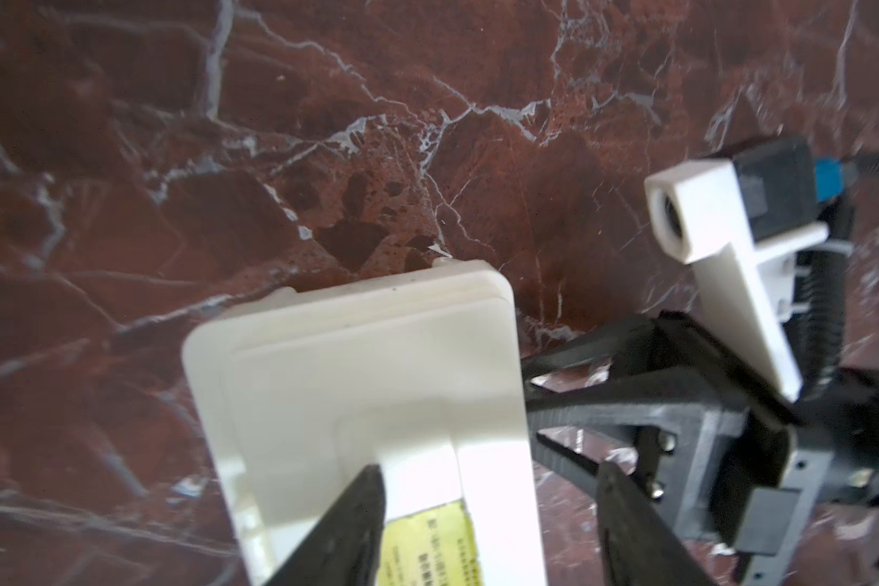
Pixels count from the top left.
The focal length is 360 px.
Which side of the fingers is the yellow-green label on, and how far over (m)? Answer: 0.02 m to the left
